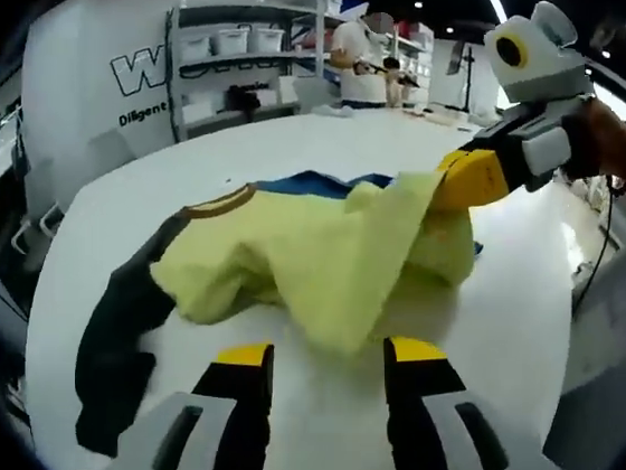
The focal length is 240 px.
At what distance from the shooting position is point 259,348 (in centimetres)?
9.7

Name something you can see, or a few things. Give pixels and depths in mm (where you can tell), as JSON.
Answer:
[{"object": "white worktop", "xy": [337, 158], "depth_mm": 526}, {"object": "yellow garment", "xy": [314, 253]}]

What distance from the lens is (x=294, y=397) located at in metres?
0.140

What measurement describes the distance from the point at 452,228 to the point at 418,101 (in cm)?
486.1

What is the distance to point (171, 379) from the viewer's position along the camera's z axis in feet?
0.468

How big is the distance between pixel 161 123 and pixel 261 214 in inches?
93.81

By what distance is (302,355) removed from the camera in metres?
0.168

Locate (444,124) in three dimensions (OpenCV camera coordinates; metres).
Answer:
(0.734, -0.631, 1.093)

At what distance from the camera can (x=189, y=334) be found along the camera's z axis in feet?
0.592

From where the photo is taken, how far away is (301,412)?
131mm

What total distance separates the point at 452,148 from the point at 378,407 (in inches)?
31.51

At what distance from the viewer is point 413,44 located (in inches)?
108.39

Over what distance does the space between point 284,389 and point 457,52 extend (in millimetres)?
2333

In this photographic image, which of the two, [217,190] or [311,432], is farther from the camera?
[217,190]

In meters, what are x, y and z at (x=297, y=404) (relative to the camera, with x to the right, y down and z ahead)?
(-0.013, 0.119, 0.136)

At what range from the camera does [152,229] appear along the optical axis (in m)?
0.315

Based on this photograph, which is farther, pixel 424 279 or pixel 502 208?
pixel 502 208

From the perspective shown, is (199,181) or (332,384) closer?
(332,384)
